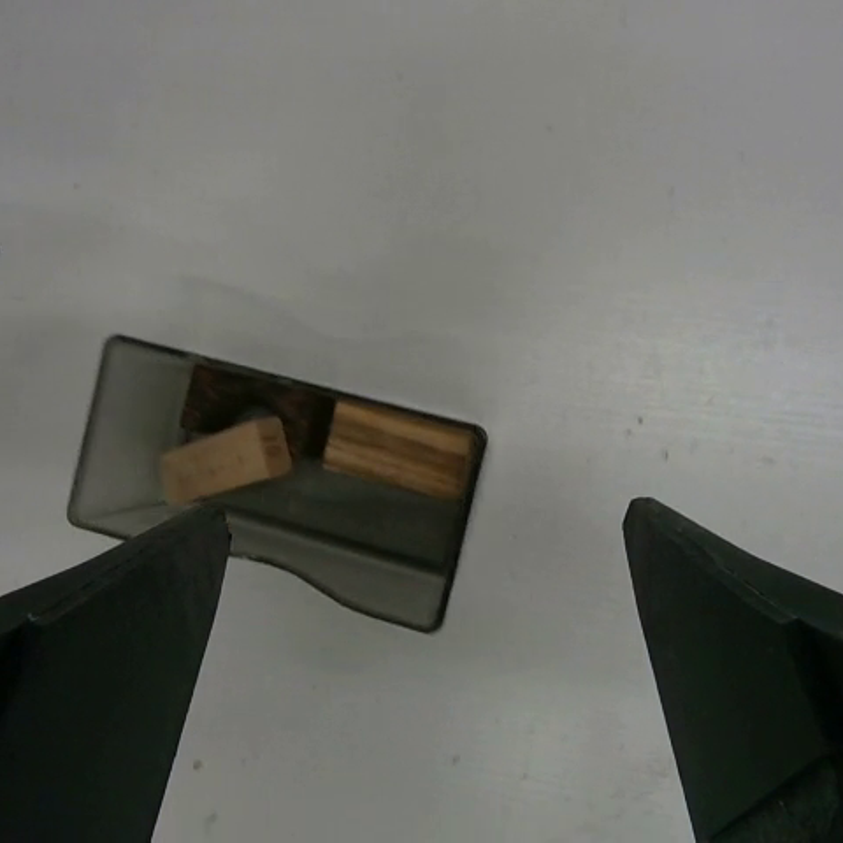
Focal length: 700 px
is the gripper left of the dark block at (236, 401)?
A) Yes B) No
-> B
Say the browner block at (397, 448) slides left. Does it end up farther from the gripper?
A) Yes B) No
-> A
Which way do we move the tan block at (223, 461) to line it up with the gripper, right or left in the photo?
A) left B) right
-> B
